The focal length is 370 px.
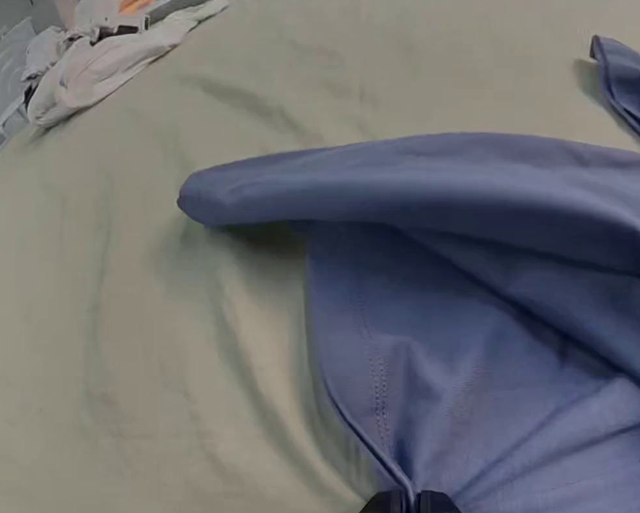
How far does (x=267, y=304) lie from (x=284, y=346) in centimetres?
2.2

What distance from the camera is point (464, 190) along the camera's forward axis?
0.123 metres

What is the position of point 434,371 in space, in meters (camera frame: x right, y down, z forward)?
(0.038, 0.038, 0.114)

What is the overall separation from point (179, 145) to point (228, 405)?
202mm

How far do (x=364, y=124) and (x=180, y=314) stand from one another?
145mm

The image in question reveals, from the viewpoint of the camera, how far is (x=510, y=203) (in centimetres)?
11.7

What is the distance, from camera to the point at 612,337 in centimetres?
9.9

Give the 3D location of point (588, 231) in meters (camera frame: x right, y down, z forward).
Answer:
(0.095, -0.013, 0.109)

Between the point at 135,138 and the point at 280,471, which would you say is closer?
the point at 280,471

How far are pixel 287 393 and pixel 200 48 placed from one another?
0.474 m

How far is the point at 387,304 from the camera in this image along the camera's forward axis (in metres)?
0.136

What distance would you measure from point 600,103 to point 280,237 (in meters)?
0.227

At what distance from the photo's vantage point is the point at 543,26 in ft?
0.942

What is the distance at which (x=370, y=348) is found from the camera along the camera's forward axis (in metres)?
0.127

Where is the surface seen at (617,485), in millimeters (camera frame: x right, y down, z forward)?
(97, 73, 76)

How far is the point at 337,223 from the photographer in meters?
0.163

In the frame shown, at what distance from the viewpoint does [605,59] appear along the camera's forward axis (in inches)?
7.70

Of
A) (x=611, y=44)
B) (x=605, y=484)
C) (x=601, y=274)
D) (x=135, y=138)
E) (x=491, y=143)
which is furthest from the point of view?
(x=135, y=138)

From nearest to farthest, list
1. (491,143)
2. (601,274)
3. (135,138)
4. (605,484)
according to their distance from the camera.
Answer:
1. (605,484)
2. (601,274)
3. (491,143)
4. (135,138)

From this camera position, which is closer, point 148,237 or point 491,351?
point 491,351

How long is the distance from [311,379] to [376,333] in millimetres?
29

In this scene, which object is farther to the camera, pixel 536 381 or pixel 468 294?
pixel 468 294

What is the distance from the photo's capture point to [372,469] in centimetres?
10.4
